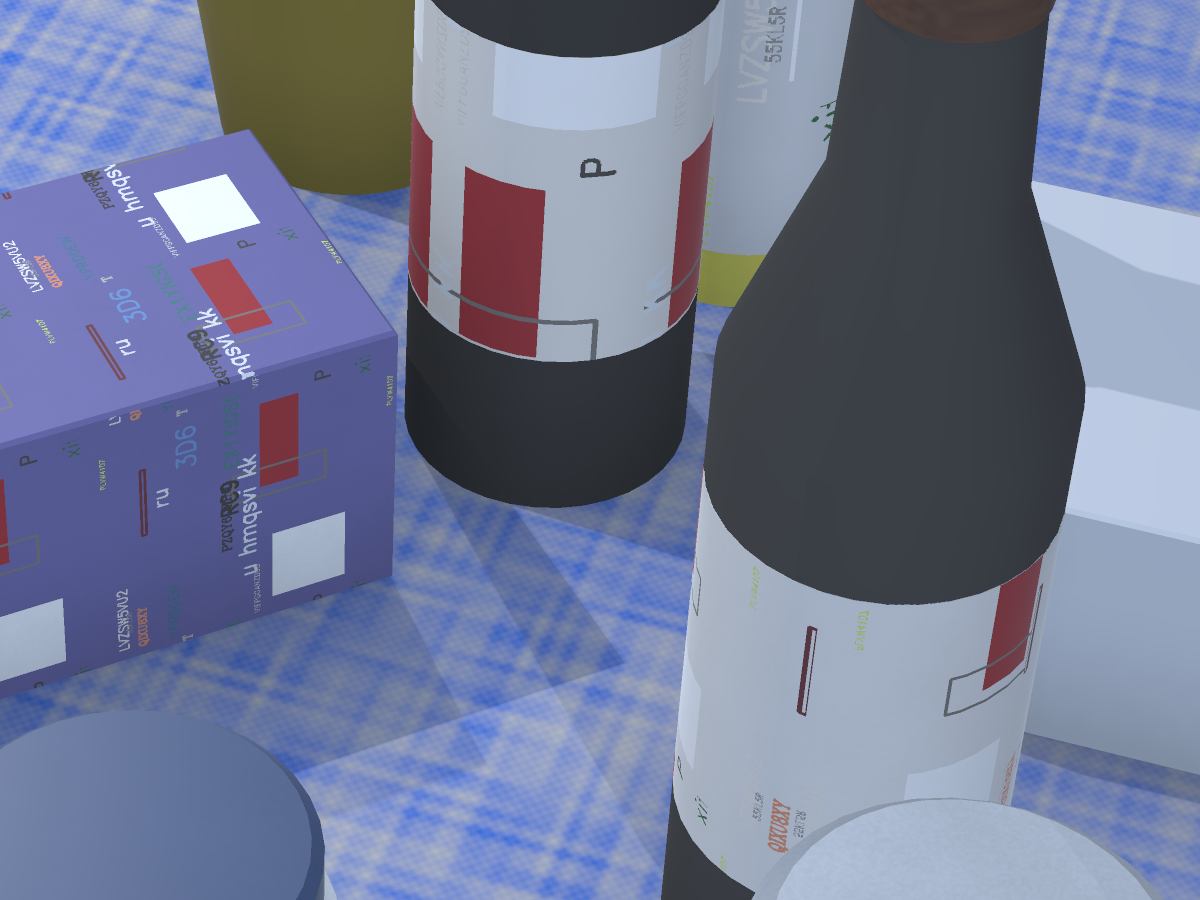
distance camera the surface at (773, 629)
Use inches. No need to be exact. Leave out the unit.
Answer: 24
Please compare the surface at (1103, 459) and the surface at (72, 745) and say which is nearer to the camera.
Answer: surface at (72, 745)
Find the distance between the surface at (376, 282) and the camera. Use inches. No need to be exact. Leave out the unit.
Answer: 33
